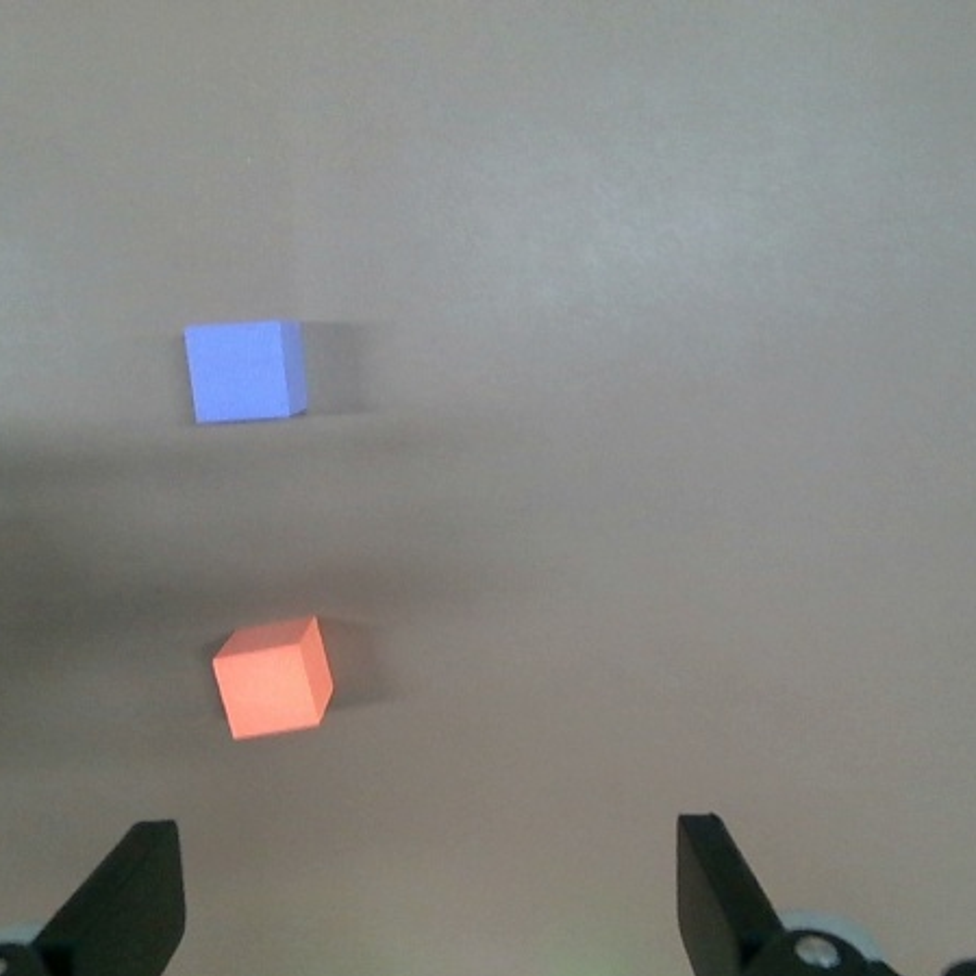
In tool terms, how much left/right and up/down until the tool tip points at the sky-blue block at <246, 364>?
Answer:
Move 134 mm to the left and 117 mm up.
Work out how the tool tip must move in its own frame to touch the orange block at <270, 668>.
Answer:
The fingertips will meet the orange block at <270, 668> after a gripper-frame move of 132 mm to the left, 85 mm down and 402 mm forward.
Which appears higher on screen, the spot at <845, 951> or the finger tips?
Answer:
In the photo, the finger tips appear higher than the spot at <845, 951>.
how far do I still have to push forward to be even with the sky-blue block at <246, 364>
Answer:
Approx. 376 mm.
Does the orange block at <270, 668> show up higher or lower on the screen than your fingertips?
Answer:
The orange block at <270, 668> is higher in the camera image.
